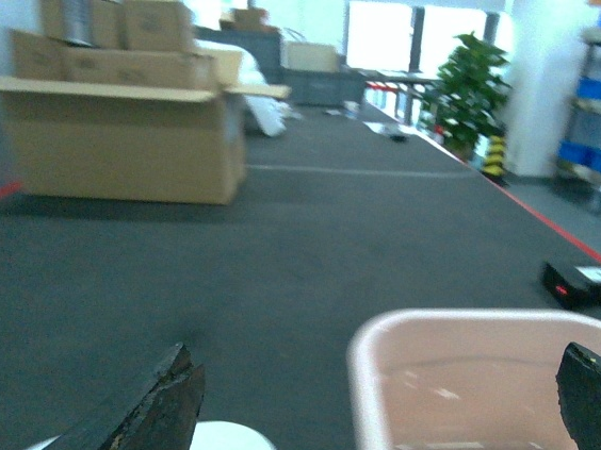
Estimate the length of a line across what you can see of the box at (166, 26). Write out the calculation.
Actual size ≈ 13.3 cm
Edge pixels: (126, 26), (192, 26)
Apparent size = 192 - 126 = 66 px
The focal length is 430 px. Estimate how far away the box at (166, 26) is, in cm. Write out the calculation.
Distance from the camera = focal length × actual size / apparent size = 430 × 13.3 / 66 = 86.7 cm
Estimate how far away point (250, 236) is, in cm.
85.8
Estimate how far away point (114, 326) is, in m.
0.567
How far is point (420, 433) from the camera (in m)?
0.383
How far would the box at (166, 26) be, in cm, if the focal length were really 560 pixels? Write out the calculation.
Distance from the camera = focal length × actual size / apparent size = 560 × 13.3 / 66 = 112.8 cm
